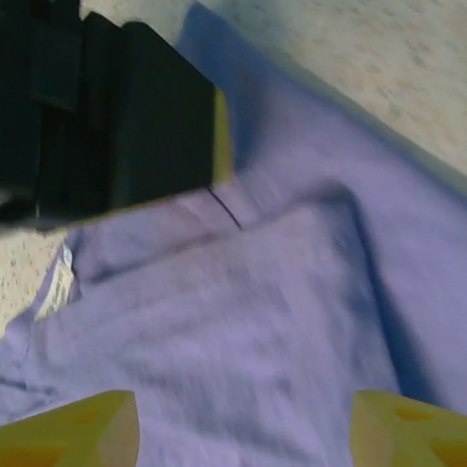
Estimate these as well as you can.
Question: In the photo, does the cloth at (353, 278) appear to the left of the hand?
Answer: Nope.

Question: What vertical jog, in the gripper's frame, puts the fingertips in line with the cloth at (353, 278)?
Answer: You'd move 2.1 cm down.

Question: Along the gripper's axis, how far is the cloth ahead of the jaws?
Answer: Looks like 8.4 cm.

